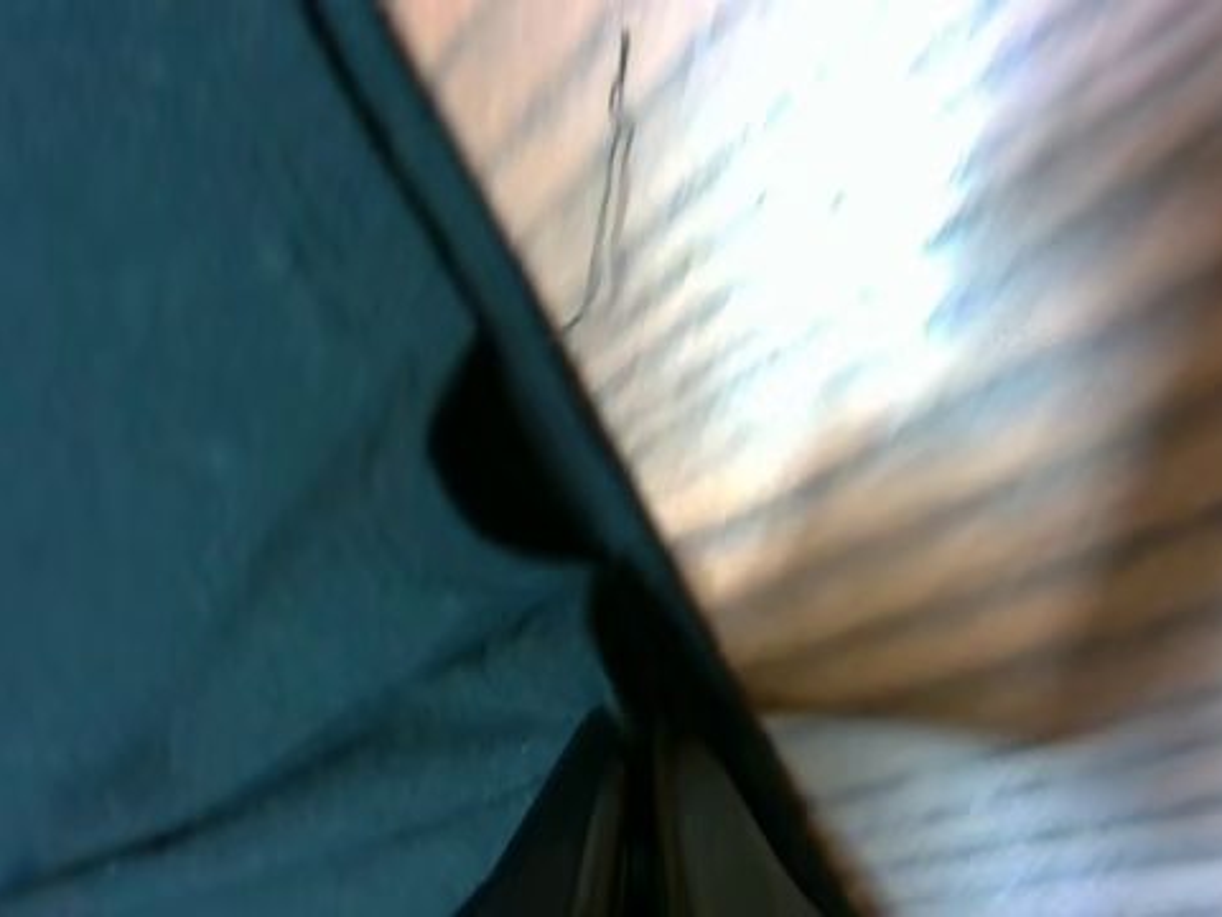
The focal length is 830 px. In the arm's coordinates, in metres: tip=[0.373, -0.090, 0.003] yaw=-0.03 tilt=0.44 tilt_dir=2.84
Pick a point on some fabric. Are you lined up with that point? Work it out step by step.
Fabric: at (217, 689)
Spot straight below the gripper: (675, 701)
Gap right in the image ≈ -0.091 m
Gap up in the image ≈ -0.026 m
Image right, in the arm's axes = (cos(yaw), sin(yaw)) = (cos(-0.03), sin(-0.03)) = (1.000, -0.030)
Image up, in the arm's axes = (-sin(yaw), cos(yaw)) = (0.030, 1.000)
Move = gap right × image right + gap up × image up = -0.091 × (1.000, -0.030) + (-0.026) × (0.030, 1.000) = (-0.092, -0.023) m
New position = tip + move = (0.373, -0.090) + (-0.092, -0.023) = (0.281, -0.113) m
Distance to move = √((-0.092)² + (-0.023)²) = 0.095 m
Lined up (within 0.02 m)? 0.095 ≥ 0.02, so no
